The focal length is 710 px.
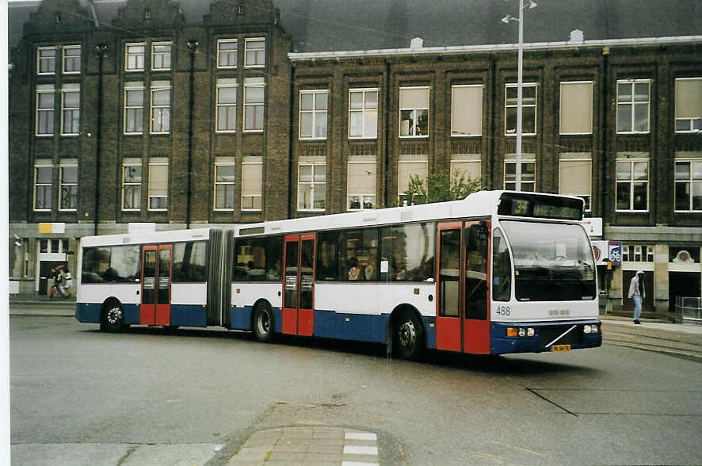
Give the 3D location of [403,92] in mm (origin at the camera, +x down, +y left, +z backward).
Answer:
(-6129, -2296, -30812)

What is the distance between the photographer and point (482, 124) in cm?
2928

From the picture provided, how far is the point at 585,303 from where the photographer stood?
11.0m

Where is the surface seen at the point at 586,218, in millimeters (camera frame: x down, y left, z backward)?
(-526, -8454, -25359)

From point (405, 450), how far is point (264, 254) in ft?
34.1

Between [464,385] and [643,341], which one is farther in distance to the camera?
[643,341]

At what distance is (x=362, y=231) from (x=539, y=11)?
855cm

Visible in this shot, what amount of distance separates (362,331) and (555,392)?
16.3 feet

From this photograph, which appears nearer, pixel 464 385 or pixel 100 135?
pixel 464 385

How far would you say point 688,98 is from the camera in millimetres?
16312

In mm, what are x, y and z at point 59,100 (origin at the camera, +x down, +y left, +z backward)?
(-1893, 4165, -10086)

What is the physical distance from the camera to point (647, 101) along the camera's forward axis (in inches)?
851

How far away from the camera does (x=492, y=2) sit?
649 inches

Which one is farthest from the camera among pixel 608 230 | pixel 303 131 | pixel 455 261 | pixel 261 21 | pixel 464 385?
pixel 303 131

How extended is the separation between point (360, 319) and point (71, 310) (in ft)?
28.3

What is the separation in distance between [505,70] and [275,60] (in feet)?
33.6

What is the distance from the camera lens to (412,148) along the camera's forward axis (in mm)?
30844

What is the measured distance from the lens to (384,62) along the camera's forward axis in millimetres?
29188

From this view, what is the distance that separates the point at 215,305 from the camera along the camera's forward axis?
56.1ft

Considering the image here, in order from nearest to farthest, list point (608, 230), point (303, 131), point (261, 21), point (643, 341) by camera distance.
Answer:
point (643, 341) → point (261, 21) → point (608, 230) → point (303, 131)

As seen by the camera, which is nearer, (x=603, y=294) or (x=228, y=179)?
(x=603, y=294)

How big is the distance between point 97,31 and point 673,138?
40.0 feet

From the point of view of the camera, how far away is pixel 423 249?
11977 mm
